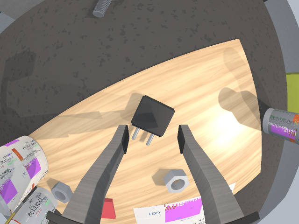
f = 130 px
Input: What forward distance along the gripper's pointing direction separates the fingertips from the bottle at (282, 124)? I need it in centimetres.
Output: About 1.8 centimetres.
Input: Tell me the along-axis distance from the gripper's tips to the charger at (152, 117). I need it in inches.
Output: About 0.9 inches.
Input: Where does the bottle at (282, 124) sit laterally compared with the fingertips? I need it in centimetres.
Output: Right: 22.9 centimetres.
